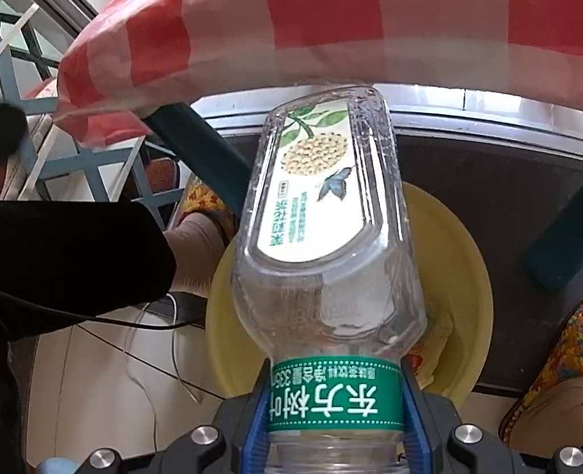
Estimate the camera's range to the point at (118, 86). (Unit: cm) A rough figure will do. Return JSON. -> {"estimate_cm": 21}
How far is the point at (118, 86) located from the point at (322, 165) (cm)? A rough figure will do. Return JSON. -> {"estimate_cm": 19}
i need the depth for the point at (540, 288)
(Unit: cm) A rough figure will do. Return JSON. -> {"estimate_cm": 40}
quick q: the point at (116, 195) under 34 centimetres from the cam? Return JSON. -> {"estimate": false}
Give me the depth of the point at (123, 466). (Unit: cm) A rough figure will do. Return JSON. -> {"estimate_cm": 6}
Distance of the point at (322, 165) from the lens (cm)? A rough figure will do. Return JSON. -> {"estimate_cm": 11}
